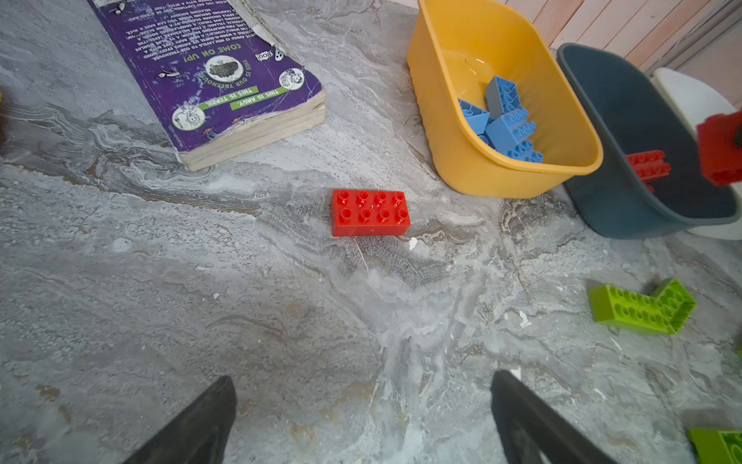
To get the studs-up red brick at x=367, y=211 sliding toward the blue brick at x=508, y=131, which side of it do I hit, left or right, camera view?
Left.
Reading the picture upward from its lower edge, which comes last, the studs-up red brick at x=367, y=211 or the blue brick at x=508, y=131?
The blue brick.
Which way would a fan aimed from the blue brick at x=508, y=131 at the studs-up red brick at x=367, y=211 push the air, right or left as seen by the camera?
Left.
